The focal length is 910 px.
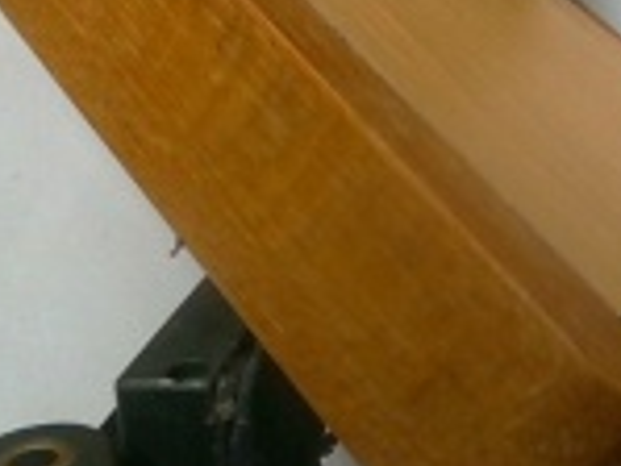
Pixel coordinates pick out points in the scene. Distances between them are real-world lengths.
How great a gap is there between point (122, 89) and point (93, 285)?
89 mm

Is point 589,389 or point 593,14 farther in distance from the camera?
point 593,14

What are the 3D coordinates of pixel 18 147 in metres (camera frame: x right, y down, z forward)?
(-0.049, -0.015, 0.170)

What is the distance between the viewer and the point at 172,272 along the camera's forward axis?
0.512 ft

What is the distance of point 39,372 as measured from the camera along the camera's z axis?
0.475 ft

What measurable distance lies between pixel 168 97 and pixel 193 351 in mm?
20

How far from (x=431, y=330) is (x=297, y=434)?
31 millimetres

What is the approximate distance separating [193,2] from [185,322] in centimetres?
2.8

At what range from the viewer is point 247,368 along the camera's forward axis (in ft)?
0.237

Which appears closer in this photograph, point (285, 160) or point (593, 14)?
point (285, 160)

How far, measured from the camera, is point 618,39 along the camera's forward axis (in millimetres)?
185

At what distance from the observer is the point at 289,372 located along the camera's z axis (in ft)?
0.202

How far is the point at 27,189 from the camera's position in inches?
6.50

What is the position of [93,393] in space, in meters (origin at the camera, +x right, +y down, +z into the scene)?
(-0.031, 0.024, 0.143)

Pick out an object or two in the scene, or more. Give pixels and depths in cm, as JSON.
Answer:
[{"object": "block", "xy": [452, 222], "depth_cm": 5.3}]

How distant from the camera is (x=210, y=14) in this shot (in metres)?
0.063

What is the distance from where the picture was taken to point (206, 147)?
65 mm
